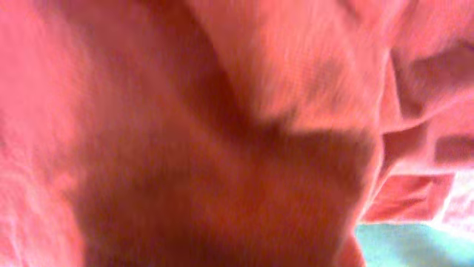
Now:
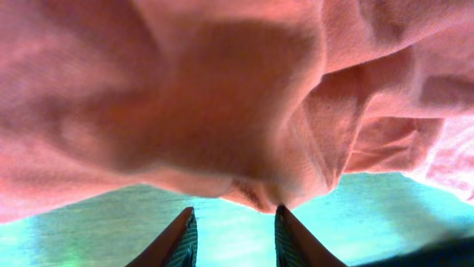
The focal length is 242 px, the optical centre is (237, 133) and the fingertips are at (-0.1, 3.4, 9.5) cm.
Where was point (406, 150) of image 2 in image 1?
[424, 200]
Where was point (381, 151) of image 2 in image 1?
[402, 202]
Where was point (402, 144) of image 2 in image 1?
[421, 196]
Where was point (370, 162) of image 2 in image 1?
[391, 214]
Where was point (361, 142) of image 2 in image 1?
[381, 194]
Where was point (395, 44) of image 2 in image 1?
[416, 120]
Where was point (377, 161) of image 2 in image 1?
[397, 212]
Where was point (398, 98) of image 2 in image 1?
[417, 160]
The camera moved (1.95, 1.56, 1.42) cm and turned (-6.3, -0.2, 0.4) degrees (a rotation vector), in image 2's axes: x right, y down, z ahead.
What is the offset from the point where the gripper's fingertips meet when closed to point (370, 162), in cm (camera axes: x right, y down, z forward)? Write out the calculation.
Same point in image 1: (391, 214)
Lens distortion: small
With the camera's turn undone = (391, 214) rotated by (6.3, 0.2, -0.4) degrees = (388, 184)
Parallax in y = 184 - 162 = 22 px
Pixels from centre = 184 - 133 = 51 px
Depth = (focal length * move down - pixels from centre * move ahead) / parallax = (242 * 1.56 - 51 * 1.42) / 22 = (377.52 - 72.42) / 22 = 305.1 / 22 = 13.9 cm
Right of the camera = (x - centre x) * depth / focal length = (370 - 237) * 13.9 / 242 = 7.6 cm
Down from the camera = (y - centre y) * depth / focal length = (162 - 133) * 13.9 / 242 = 1.7 cm
From the fingertips = (right, down, depth) - fingertips = (7.6, 1.7, 13.9) - (-0.1, 3.4, 9.5) = (7.7, -1.7, 4.4) cm
Between the fingers? no
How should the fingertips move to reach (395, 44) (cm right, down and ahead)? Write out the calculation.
Same point in image 1: (416, 120)
Lens distortion: small
With the camera's turn undone = (416, 120) rotated by (6.3, 0.2, -0.4) degrees = (419, 92)
Parallax in y = 92 - 44 = 48 px
Pixels from centre = 92 - 133 = -41 px
Depth = (focal length * move down - pixels from centre * move ahead) / parallax = (242 * 1.56 - (-41) * 1.42) / 48 = (377.52 - (-58.22)) / 48 = 435.74 / 48 = 9.1 cm
Right of the camera = (x - centre x) * depth / focal length = (395 - 237) * 9.1 / 242 = 5.9 cm
Down from the camera = (y - centre y) * depth / focal length = (44 - 133) * 9.1 / 242 = -3.3 cm
From the fingertips = (right, down, depth) - fingertips = (5.9, -3.3, 9.1) - (-0.1, 3.4, 9.5) = (6.0, -6.7, -0.4) cm
Between the fingers? no
